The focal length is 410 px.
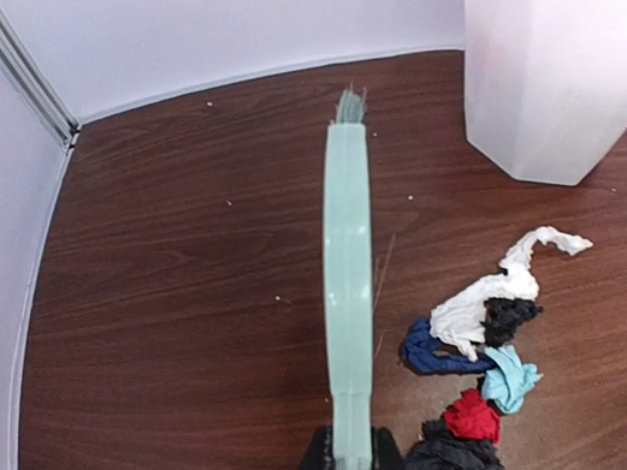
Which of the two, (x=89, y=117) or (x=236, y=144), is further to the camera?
(x=89, y=117)

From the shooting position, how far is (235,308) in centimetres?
32.4

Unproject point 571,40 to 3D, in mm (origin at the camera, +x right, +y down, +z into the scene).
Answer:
(159, -124, 198)

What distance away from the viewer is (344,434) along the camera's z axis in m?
0.08

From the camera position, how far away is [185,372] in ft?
0.99

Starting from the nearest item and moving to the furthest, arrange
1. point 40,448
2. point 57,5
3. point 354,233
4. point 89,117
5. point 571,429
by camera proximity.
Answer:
point 354,233
point 571,429
point 40,448
point 57,5
point 89,117

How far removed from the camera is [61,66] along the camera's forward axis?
1.450 feet

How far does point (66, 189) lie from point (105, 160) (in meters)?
0.06

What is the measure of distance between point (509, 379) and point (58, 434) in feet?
1.23

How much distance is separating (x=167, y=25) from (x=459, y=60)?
35.5 cm

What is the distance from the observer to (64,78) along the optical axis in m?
0.46

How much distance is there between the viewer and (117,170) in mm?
436

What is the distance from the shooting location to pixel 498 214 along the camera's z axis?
327 millimetres

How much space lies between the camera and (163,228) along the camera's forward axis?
379 millimetres

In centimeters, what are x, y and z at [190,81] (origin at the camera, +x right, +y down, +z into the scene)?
(-16.4, -20.0, 49.1)

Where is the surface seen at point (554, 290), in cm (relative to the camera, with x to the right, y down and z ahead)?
(19.3, 4.5, 28.5)

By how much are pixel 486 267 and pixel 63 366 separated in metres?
0.39

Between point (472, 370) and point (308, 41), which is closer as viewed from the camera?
point (472, 370)

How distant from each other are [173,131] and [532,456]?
18.82 inches

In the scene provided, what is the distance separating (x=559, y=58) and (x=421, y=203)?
17.1 cm

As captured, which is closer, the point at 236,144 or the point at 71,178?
the point at 236,144

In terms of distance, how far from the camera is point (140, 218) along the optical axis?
392 mm

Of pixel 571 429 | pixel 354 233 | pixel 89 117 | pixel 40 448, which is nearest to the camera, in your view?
pixel 354 233
